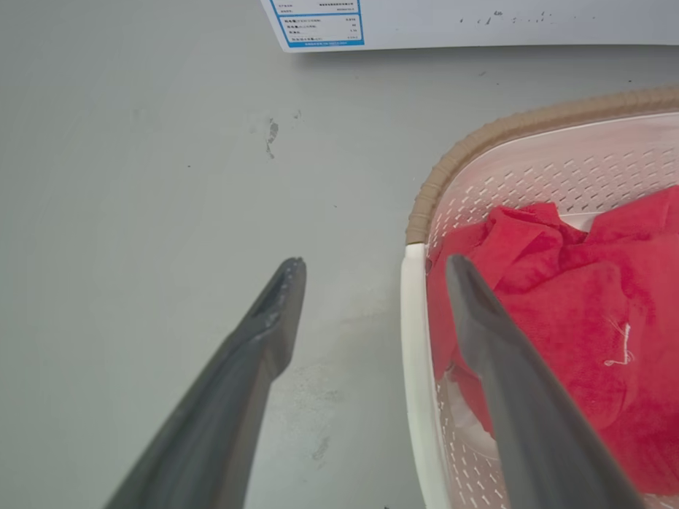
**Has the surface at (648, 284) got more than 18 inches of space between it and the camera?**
no

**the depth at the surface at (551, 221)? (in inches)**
10.4

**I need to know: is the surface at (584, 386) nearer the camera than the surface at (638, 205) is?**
yes

